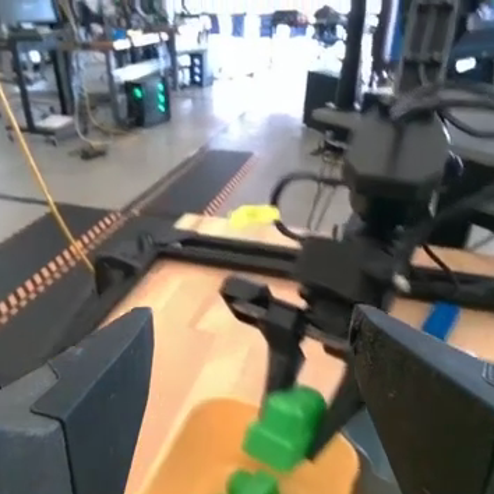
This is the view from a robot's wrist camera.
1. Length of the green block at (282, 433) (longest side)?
5.5 cm.
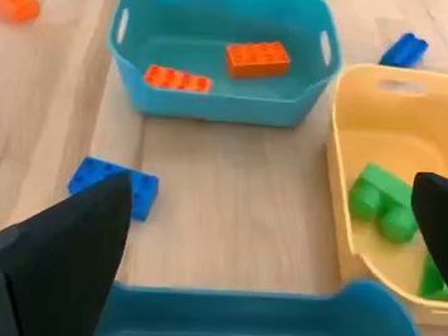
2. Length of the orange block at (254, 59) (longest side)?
6.5 cm.
